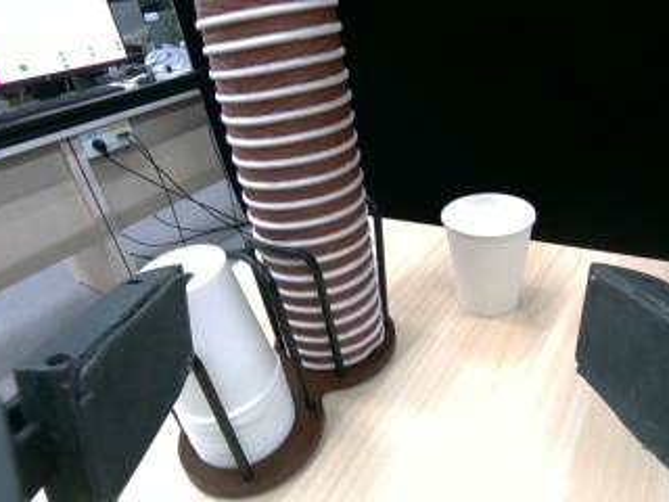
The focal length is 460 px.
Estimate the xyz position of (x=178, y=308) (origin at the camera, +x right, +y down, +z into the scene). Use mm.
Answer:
(-31, 11, 91)

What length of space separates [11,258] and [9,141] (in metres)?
0.620

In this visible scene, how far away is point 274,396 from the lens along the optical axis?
0.299 metres

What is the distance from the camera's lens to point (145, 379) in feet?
0.258

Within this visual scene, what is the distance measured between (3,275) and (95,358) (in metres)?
1.621

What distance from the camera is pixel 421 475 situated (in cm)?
28.4

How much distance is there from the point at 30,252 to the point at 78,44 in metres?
0.803

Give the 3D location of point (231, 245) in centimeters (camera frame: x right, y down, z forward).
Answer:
(-44.7, -2.3, 198.2)

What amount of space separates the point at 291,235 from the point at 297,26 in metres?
0.127

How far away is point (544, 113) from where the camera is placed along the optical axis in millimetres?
633

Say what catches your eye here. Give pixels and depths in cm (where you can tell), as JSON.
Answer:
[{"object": "lit monitor", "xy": [21, 42], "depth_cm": 155.7}, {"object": "single white paper cup", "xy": [488, 252], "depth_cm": 35.5}, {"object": "dark wire cup holder", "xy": [329, 314]}]

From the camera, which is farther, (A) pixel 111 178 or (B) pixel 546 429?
(A) pixel 111 178

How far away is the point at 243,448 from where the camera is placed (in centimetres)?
29.0

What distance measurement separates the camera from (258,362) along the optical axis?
0.286m

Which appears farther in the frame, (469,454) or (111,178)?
(111,178)

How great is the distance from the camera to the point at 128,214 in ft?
5.300

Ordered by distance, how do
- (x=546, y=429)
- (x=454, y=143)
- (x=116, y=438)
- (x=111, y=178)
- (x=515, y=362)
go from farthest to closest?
(x=111, y=178)
(x=454, y=143)
(x=515, y=362)
(x=546, y=429)
(x=116, y=438)

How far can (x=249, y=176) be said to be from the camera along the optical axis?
30.1 cm
